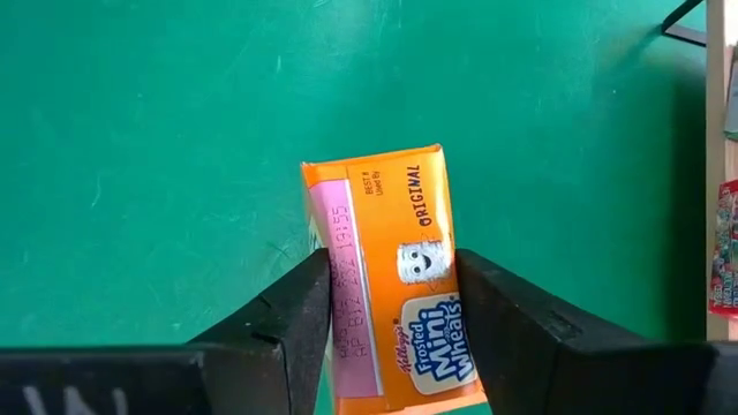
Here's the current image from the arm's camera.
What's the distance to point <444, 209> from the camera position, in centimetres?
Depth: 10.3cm.
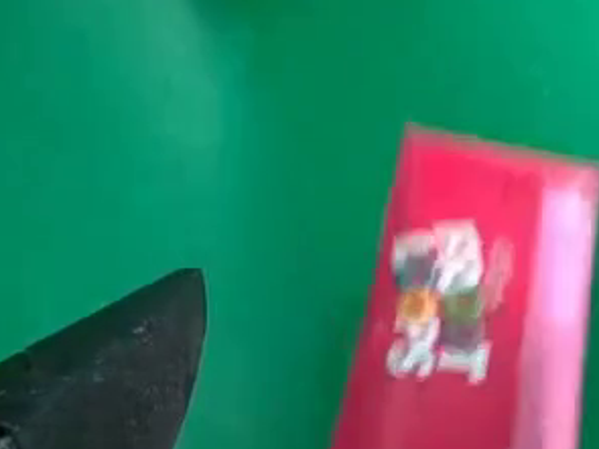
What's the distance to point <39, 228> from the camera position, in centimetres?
Depth: 25.4cm.
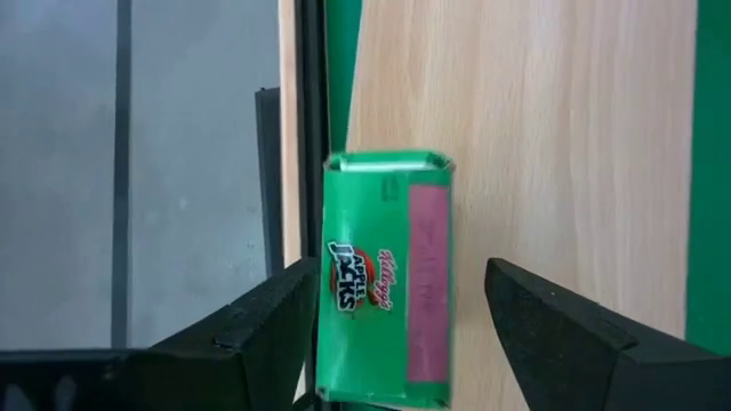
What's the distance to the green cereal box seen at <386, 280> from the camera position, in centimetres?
Depth: 10.5cm.
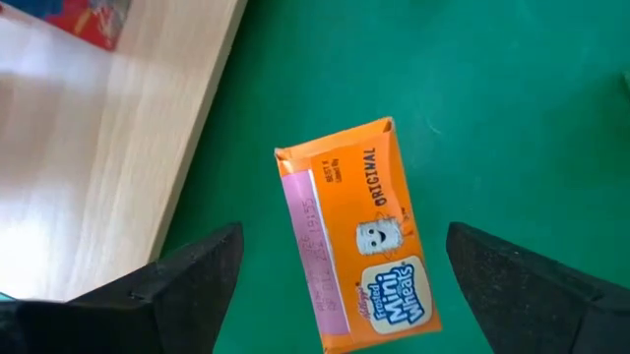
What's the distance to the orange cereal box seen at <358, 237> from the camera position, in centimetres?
Depth: 10.5cm.
